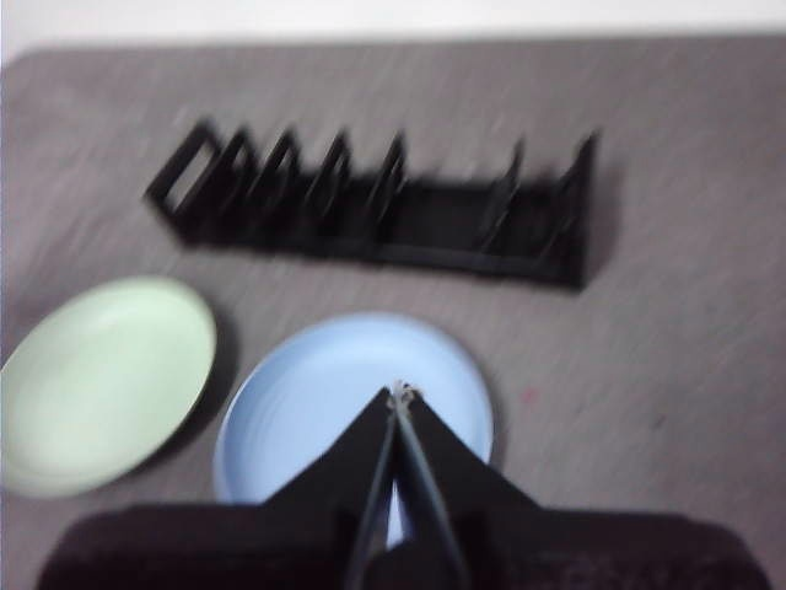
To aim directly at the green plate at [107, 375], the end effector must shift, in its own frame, down.
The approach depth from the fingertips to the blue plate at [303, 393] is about 276 millimeters.
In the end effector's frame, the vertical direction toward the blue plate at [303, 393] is down.
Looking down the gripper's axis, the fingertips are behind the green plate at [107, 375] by 320 millimeters.
